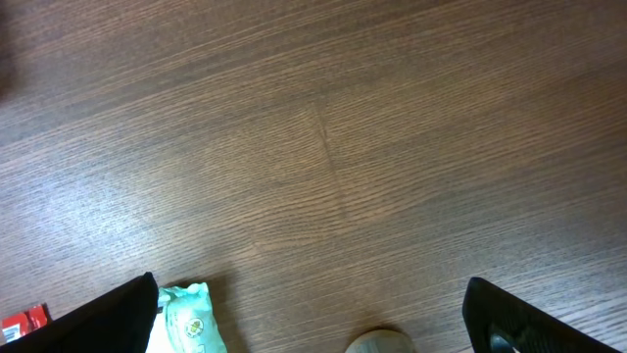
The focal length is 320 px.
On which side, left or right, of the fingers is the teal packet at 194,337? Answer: Left, that's it.
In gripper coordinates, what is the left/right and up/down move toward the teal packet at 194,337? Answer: Go 0.079 metres left and 0.118 metres down.
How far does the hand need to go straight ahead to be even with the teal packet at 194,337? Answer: 0.077 metres ahead.
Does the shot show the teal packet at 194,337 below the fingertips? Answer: Yes.
